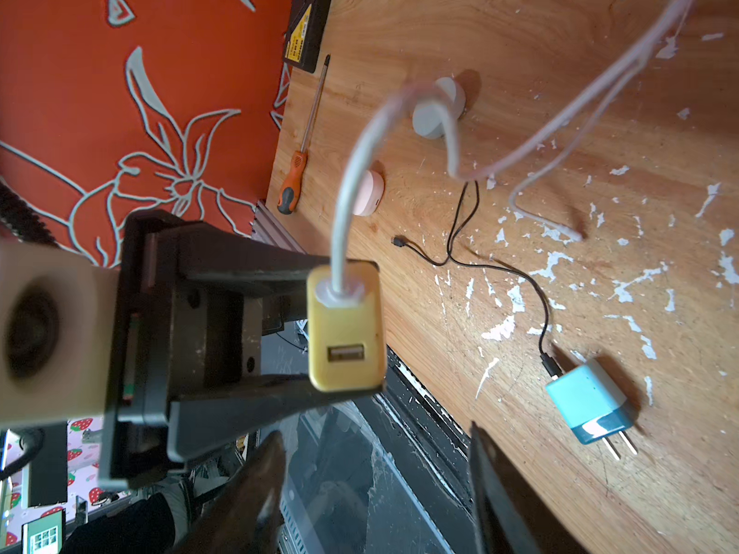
### Estimate depth: the spot at (538, 434). Round it.
0.28 metres.

### Estimate depth: the spot at (718, 442). Round it.
0.20 metres.

### Estimate depth: the spot at (152, 409). Round it.
0.11 metres.

### Estimate depth: the spot at (134, 282). Round it.
0.12 metres.

### Estimate depth: the spot at (478, 77). Round it.
0.31 metres.

### Estimate depth: the spot at (680, 510). Round it.
0.21 metres.

### does the camera sit more than 0.1 metres from the spot at (568, 460)
Return a boolean.
True

